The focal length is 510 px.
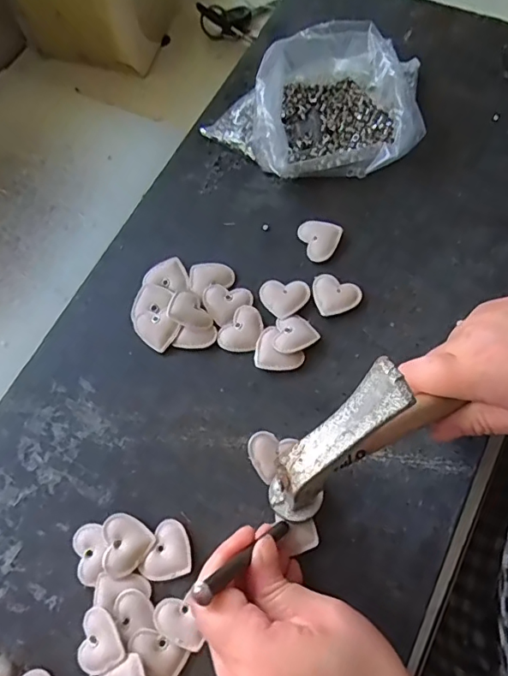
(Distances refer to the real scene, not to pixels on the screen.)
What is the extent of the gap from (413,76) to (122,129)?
0.797 feet

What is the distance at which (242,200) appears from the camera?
15.44 inches

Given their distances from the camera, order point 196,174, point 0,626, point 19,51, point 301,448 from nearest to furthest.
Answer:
point 301,448, point 0,626, point 196,174, point 19,51

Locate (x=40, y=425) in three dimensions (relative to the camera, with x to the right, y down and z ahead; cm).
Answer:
(-14.0, 5.8, 34.2)

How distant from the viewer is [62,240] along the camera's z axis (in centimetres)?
40.0

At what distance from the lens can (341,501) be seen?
0.304 meters

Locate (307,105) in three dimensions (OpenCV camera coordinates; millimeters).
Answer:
(44, -189, 414)

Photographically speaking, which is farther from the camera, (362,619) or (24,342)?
(24,342)

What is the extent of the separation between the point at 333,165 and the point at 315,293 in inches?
4.14

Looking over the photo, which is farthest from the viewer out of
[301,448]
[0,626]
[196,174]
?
[196,174]

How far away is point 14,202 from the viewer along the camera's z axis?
0.419 metres

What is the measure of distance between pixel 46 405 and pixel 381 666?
0.833 ft

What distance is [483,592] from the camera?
1.076 ft

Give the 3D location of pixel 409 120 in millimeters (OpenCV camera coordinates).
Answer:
(115, -162, 374)

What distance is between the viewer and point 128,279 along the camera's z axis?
0.376 m

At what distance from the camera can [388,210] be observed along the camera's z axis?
375mm

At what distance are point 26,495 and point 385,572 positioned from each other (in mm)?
225

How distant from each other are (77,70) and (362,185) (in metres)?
0.304

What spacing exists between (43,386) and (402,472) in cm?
24.4

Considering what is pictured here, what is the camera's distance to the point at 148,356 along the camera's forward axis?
35.3cm

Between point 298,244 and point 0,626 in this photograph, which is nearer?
point 0,626

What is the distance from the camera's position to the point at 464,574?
13.67 inches

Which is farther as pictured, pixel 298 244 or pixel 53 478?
pixel 298 244
